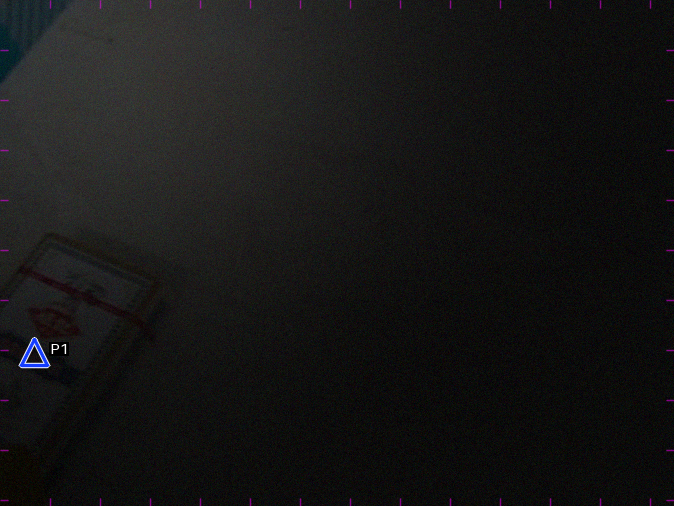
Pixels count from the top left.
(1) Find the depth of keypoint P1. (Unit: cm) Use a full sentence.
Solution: The camera's distance to keypoint P1 comes out to 24.0 cm.
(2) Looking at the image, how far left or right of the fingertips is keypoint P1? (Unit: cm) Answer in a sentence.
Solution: With respect to the gripper tips, the lateral displacement of keypoint P1 is 12.1 cm to the left.
